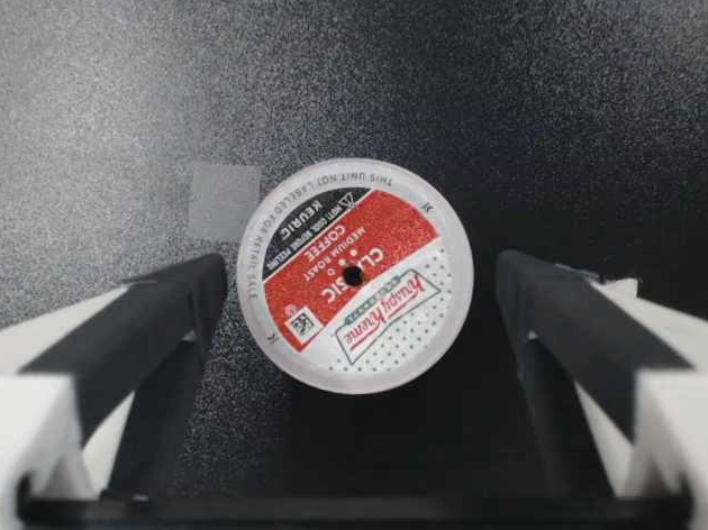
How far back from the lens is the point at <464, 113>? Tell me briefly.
Around 7.5 in.
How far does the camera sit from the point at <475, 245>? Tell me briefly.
7.5 in.
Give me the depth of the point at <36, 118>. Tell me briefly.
The camera is 7.7 in from the point at <36, 118>.
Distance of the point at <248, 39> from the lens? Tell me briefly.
7.6 in.
